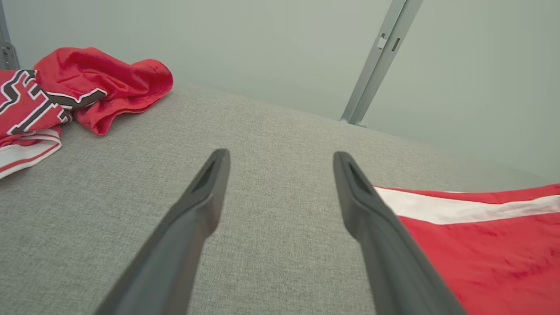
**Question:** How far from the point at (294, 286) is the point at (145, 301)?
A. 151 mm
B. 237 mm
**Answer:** A

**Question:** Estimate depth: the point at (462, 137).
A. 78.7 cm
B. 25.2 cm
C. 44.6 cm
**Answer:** A

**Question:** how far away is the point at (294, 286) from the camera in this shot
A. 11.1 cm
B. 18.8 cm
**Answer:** B

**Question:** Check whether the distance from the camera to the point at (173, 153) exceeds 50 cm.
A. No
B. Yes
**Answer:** A

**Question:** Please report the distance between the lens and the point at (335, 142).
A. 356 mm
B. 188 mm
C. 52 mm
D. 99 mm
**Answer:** A

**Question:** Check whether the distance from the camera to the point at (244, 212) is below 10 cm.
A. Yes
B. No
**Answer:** B

